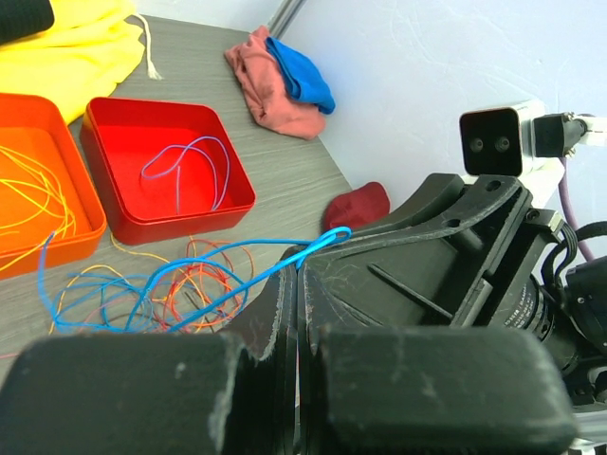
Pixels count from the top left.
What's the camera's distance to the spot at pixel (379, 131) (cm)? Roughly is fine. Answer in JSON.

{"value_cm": 77}

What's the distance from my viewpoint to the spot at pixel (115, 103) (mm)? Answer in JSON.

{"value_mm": 477}

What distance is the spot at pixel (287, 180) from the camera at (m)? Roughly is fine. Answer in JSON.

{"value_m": 0.68}

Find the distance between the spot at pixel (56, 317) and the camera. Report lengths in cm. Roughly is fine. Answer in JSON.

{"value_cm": 37}

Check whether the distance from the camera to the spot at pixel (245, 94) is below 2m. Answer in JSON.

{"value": true}

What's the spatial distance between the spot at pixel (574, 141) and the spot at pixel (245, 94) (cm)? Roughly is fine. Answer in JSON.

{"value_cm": 62}

